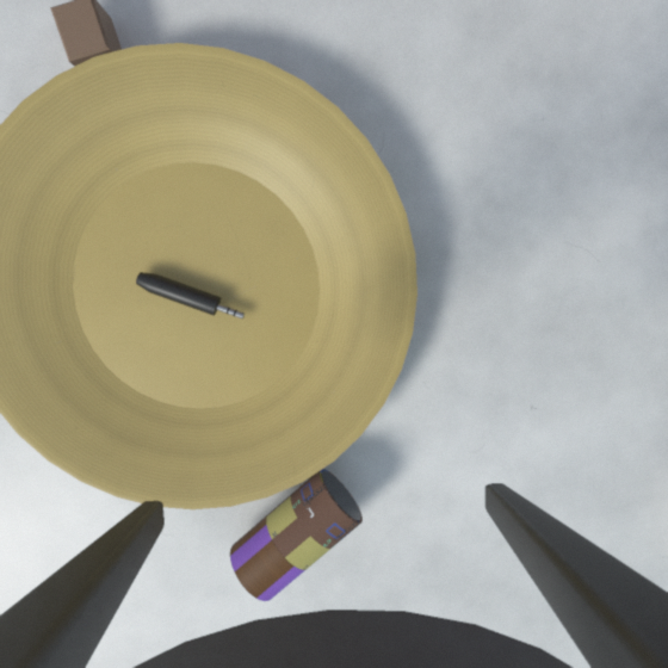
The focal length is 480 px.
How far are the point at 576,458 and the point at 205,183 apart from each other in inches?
9.46

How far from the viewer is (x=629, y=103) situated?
23.4 cm

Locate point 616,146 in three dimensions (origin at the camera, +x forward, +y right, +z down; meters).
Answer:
(0.236, 0.140, -0.093)

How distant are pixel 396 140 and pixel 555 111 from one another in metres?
0.08

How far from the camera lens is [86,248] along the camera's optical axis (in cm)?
23.2

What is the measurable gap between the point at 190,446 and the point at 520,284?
187 millimetres

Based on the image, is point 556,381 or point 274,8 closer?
point 274,8

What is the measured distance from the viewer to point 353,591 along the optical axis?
0.26 meters

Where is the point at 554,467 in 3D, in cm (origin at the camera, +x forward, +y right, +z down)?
(25.7, 11.9, 7.2)

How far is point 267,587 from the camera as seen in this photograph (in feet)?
0.75

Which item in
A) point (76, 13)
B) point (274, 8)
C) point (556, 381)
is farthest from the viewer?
point (556, 381)

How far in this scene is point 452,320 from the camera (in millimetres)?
245

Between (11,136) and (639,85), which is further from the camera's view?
(639,85)

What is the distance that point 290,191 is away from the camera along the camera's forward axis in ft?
0.75

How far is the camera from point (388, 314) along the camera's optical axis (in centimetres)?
22.6

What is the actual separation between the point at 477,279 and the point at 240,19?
0.556 ft

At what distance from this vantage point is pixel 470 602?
267 mm
